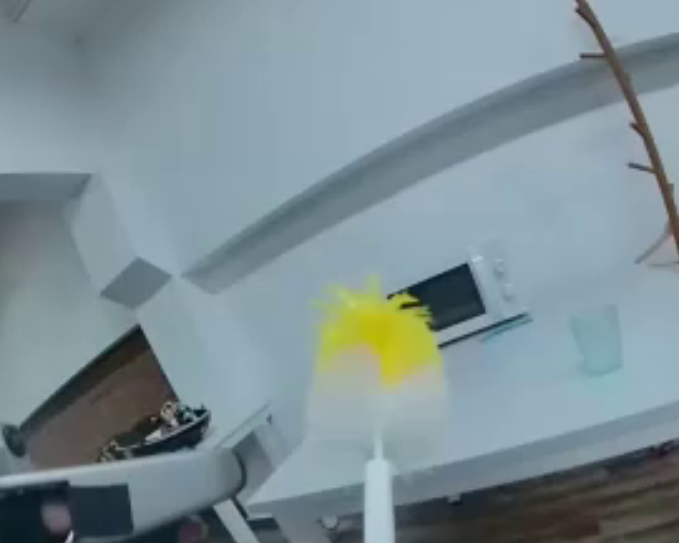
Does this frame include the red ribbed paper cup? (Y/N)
N
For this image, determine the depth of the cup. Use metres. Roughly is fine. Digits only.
0.5
